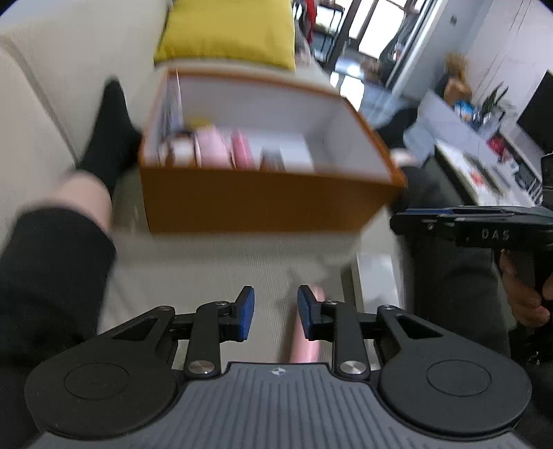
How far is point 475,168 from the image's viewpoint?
2.384ft

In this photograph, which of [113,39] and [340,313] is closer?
[340,313]

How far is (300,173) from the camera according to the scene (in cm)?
21.2

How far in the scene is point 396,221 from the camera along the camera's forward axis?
27.8 cm

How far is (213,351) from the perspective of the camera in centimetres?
6.7

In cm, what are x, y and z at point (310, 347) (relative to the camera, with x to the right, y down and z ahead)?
(3.1, 11.0, 22.7)

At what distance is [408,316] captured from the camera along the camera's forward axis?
0.083 m

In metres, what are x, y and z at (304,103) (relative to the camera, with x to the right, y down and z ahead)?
(0.043, -0.203, 0.371)

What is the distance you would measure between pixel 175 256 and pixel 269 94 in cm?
26.5

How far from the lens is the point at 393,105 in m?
2.181

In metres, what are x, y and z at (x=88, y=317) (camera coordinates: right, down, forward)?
(-0.147, 0.066, 0.153)

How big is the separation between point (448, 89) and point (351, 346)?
2.897 m

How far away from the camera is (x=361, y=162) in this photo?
354 millimetres

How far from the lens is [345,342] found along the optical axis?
0.071 meters

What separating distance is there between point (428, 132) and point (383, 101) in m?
0.541

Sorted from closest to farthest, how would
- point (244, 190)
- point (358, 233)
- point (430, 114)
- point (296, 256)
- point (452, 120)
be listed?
point (244, 190)
point (296, 256)
point (358, 233)
point (452, 120)
point (430, 114)

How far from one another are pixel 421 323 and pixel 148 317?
0.098 meters

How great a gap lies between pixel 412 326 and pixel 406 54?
316.5 cm

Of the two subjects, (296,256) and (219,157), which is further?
(296,256)

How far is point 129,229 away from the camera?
26.5cm

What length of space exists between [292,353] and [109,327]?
0.592 ft

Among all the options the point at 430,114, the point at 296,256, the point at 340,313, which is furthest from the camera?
the point at 430,114

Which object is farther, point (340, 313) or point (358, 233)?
point (358, 233)
